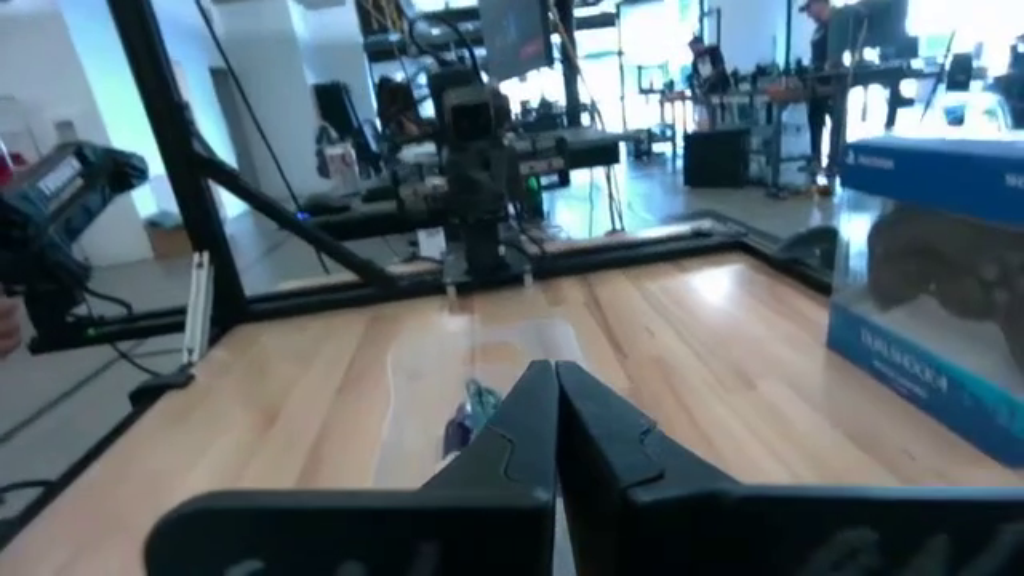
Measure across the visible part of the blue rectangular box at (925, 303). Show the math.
Physical size ~ 19.1 cm
Edges: (925, 140), (925, 410)
Size in pixels = 410 - 140 = 270 px
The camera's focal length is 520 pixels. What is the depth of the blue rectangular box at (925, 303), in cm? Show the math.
Depth = focal length * physical size / size in pixels = 520 * 19.1 / 270 = 36.8 cm
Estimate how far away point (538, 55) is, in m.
1.177
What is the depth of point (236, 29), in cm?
438.4
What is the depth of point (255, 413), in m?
0.495
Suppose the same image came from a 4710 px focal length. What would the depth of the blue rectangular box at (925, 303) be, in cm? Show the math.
Depth = focal length * physical size / size in pixels = 4710 * 19.1 / 270 = 333.2 cm
